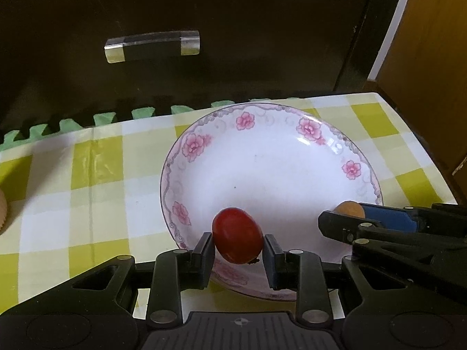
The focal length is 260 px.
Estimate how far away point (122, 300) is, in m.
0.070
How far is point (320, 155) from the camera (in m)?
0.246
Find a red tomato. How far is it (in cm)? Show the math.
Position in the image: (237, 239)
Endpoints: (234, 207), (241, 264)
Apparent span = √((241 - 234)² + (264 - 207)²) = 57 px
Physical span ≈ 3.3 cm
Depth = focal length · physical span / apparent span = 260 · 3.3 / 57 = 15.1 cm
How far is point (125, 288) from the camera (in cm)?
7.5
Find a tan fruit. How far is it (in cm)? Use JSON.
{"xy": [348, 207], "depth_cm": 17.7}
